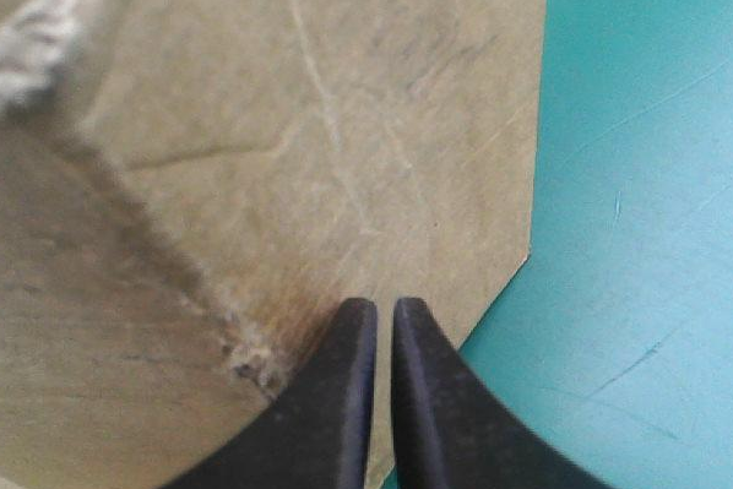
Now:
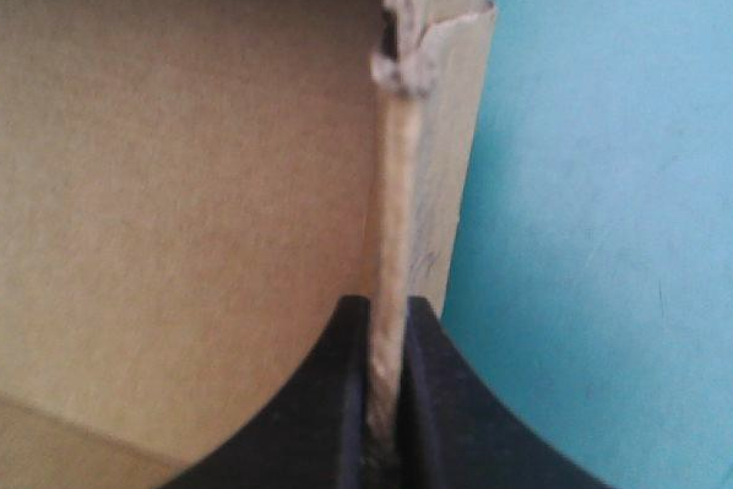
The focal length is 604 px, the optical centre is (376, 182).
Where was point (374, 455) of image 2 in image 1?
moved
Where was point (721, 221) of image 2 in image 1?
[676, 162]
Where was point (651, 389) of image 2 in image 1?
[578, 286]
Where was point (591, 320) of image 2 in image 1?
[540, 223]
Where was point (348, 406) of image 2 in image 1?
on the gripper
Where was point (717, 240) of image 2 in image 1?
[668, 177]
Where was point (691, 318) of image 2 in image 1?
[630, 235]
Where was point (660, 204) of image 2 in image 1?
[625, 142]
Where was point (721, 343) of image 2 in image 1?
[651, 260]
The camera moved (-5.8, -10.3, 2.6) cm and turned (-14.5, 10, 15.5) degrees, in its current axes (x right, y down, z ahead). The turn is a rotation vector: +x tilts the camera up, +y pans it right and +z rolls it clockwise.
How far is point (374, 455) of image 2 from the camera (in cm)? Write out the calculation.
Same point in image 1: it moved, so can't triangulate
Estimated depth ≈ 9.2 cm
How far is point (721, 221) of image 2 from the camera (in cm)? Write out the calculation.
Same point in image 1: (676, 162)
Lens distortion: small
Corrected for the turn = (676, 162) rotated by (14.5, -10, -15.5) degrees = (531, -54)
Shift in y = -54 − 221 = -275 px
Pixels from centre = -54 − 182 = -236 px
Depth = (focal length × move down − pixels from centre × move ahead) ÷ shift = (604 × (-10.3) − (-236) × 2.6) ÷ (-275) = (-6221.2 − (-613.6)) ÷ (-275) = -5607.6 ÷ (-275) = 20.4 cm
